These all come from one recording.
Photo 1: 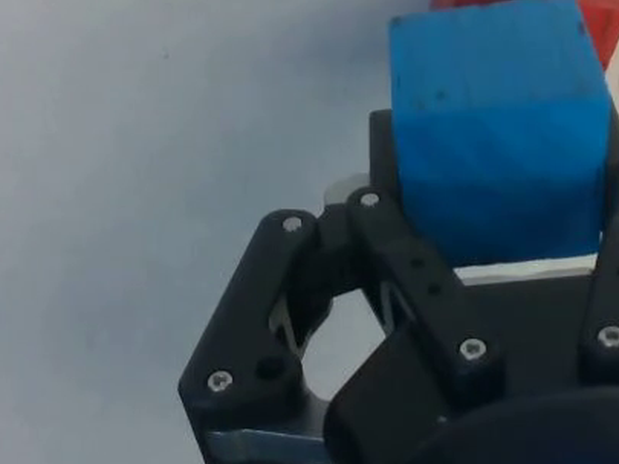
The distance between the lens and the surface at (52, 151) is 37.3cm.
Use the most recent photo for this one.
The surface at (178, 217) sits 38.9cm from the camera.
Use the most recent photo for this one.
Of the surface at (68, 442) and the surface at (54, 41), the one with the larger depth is the surface at (68, 442).
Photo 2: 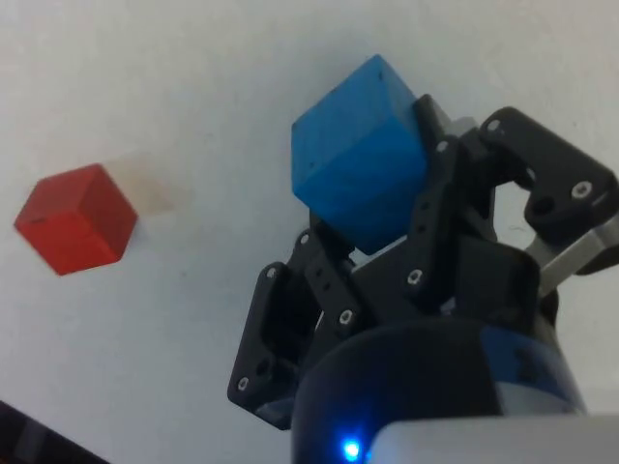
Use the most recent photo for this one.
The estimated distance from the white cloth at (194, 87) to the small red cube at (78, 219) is 11.1cm.
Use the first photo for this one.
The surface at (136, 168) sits 37.5cm from the camera.
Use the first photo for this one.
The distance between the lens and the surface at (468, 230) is 20.6cm.
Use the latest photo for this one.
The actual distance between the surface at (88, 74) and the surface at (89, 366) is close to 31.4cm.
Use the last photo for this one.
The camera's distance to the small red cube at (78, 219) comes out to 37.1cm.
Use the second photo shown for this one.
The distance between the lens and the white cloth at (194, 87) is 36.2cm.
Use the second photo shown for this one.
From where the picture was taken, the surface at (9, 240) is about 45.6cm away.
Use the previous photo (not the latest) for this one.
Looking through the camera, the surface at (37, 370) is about 46.2cm away.
